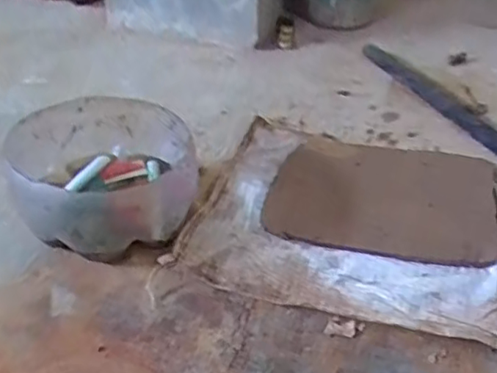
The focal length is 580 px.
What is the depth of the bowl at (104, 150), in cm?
82.8
